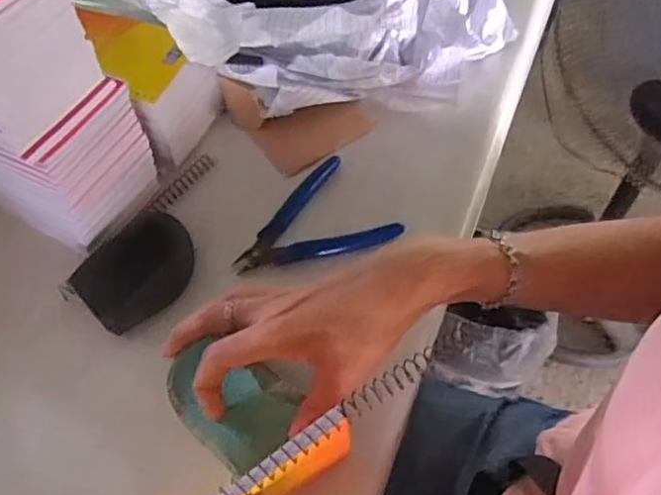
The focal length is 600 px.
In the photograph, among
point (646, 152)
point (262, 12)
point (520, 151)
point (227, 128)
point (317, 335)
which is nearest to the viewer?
point (317, 335)

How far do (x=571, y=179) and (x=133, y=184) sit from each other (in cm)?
120.8

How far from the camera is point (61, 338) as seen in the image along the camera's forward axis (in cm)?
40.8

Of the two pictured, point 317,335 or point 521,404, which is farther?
point 521,404

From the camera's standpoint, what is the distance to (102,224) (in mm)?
427

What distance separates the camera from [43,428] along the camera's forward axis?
383 millimetres

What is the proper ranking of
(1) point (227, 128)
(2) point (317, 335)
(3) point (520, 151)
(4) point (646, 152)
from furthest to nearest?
(3) point (520, 151), (4) point (646, 152), (1) point (227, 128), (2) point (317, 335)

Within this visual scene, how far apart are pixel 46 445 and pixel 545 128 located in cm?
134.0

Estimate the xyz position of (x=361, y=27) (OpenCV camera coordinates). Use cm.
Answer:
(2.3, -16.6, 44.6)

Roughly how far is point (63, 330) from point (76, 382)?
0.129ft

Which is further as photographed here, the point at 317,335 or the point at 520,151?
the point at 520,151

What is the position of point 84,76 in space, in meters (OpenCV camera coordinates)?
(-0.154, -0.107, 0.367)

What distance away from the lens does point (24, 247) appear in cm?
44.6

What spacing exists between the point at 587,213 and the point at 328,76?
43.48 inches

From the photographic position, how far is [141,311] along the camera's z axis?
0.404 meters

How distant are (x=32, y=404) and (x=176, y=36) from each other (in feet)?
0.891

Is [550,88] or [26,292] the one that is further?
[550,88]

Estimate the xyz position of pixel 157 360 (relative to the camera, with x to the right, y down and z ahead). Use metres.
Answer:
(-0.115, 0.076, 0.398)

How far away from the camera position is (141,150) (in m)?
0.426

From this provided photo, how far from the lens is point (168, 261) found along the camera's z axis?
419 millimetres

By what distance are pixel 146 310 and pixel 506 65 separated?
1.206 feet

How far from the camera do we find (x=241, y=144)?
0.504 m

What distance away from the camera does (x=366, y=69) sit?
1.567ft
